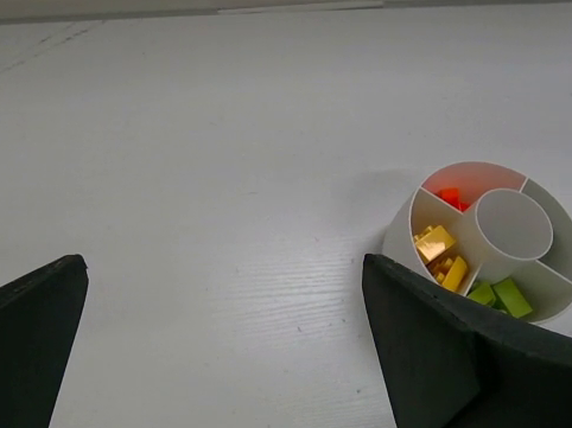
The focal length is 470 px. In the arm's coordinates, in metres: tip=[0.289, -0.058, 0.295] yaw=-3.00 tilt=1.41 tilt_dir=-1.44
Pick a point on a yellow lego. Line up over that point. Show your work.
Yellow lego: at (434, 241)
Spot straight below the gripper: (210, 397)
Error right in the picture ~ 0.178 m
Error up in the picture ~ 0.107 m
Picture right, in the arm's axes = (cos(yaw), sin(yaw)) = (cos(-3.00), sin(-3.00)) = (-0.990, -0.141)
Picture up, in the arm's axes = (-sin(yaw), cos(yaw)) = (0.141, -0.990)
Move = error right * picture right + error up * picture up = 0.178 * (-0.990, -0.141) + 0.107 * (0.141, -0.990) = (-0.161, -0.131) m
New position = tip + move = (0.289, -0.058) + (-0.161, -0.131) = (0.128, -0.189) m
Distance to move = sqrt((-0.161)**2 + (-0.131)**2) = 0.208 m
Lined up before the move (within 0.02 m)? 0.208 >= 0.02, so no
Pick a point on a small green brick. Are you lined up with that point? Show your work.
Small green brick: at (512, 300)
Spot straight below the gripper: (210, 397)
Error right in the picture ~ 0.252 m
Error up in the picture ~ 0.070 m
Picture right, in the arm's axes = (cos(yaw), sin(yaw)) = (cos(-3.00), sin(-3.00)) = (-0.990, -0.141)
Picture up, in the arm's axes = (-sin(yaw), cos(yaw)) = (0.141, -0.990)
Move = error right * picture right + error up * picture up = 0.252 * (-0.990, -0.141) + 0.070 * (0.141, -0.990) = (-0.240, -0.105) m
New position = tip + move = (0.289, -0.058) + (-0.240, -0.105) = (0.049, -0.163) m
Distance to move = sqrt((-0.240)**2 + (-0.105)**2) = 0.262 m
Lined up (within 0.02 m)? 0.262 >= 0.02, so no
